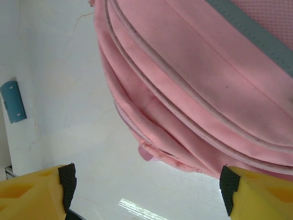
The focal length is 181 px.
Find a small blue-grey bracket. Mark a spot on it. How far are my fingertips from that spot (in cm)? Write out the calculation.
Where the fingertips would meet: at (148, 174), depth: about 9.4 cm
Small blue-grey bracket: at (12, 101), depth: about 46.9 cm
Forward = object depth - fingertip depth = 46.9 - 9.4 = 37.5 cm
Right of the fingertips: about -35.1 cm
Down from the fingertips: about -5.5 cm
Straight-line distance = sqrt(forward^2 + right^2 + down^2) = sqrt(37.5^2 + (-35.1)^2 + (-5.5)^2) = 51.7 cm
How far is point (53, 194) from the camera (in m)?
0.074
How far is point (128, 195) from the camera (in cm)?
30.9
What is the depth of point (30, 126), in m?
0.471
